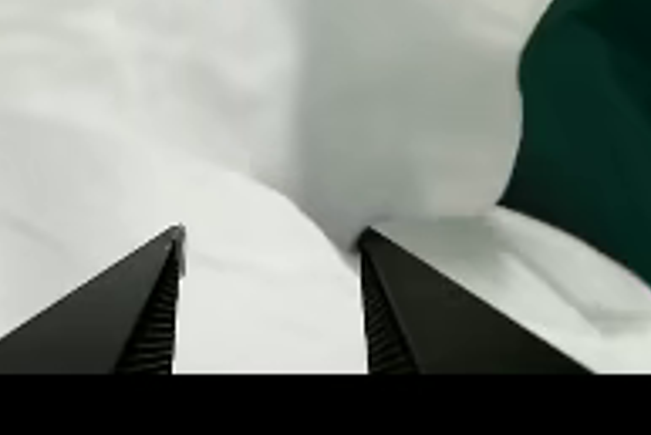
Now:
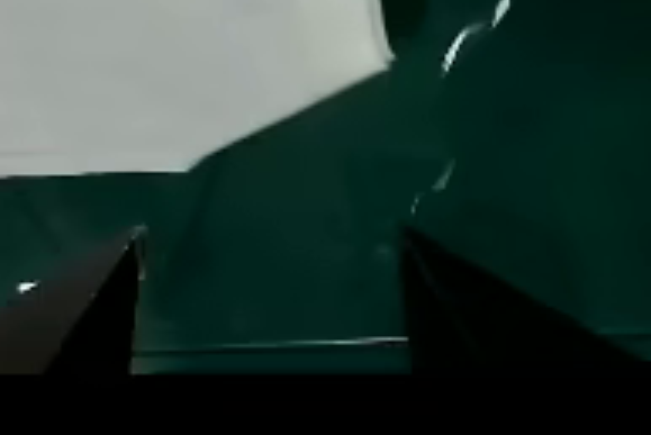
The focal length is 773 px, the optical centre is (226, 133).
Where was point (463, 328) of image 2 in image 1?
on the gripper
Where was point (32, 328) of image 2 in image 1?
on the gripper
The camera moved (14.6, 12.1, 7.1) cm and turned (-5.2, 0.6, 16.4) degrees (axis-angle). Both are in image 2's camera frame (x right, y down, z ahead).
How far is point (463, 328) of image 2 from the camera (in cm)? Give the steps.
Match in image 1: it moves with the camera, so can't triangulate
Depth by eye ≈ 13.0 cm
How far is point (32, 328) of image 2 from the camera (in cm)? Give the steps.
Match in image 1: it moves with the camera, so can't triangulate
Depth by eye ≈ 11.4 cm
